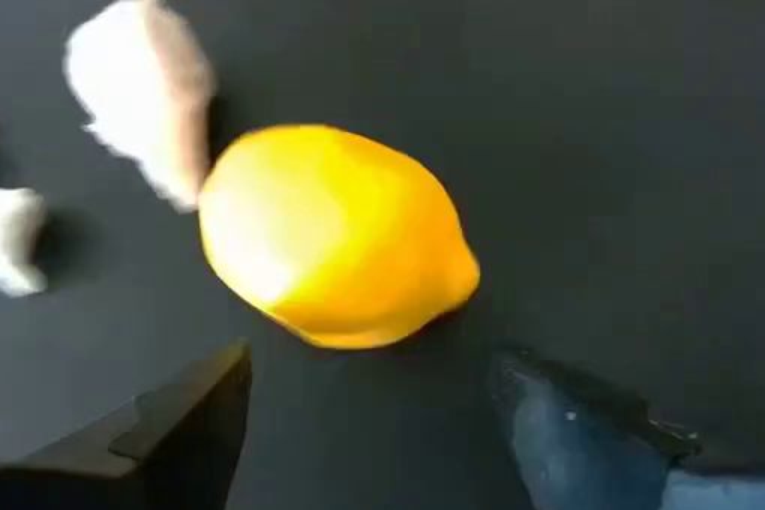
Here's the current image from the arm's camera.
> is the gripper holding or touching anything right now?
no, its fingers are open and not holding anything.
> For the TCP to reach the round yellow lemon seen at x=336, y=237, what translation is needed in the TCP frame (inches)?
Left 0.3 in / up 1.2 in / back 0.1 in.
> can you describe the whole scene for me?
a bright yellow lemon sits near the middle of a plain dark surface, lit strongly from one side. two blurry whitish objects are at the left, one of them cut off by the edge of the photo. two dark gripper fingers reach in from the bottom corners.
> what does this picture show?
a yellow lemon on a dark surface with two whitish objects to its left and gripper fingers at the bottom of the view.
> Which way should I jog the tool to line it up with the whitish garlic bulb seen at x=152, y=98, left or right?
Left.
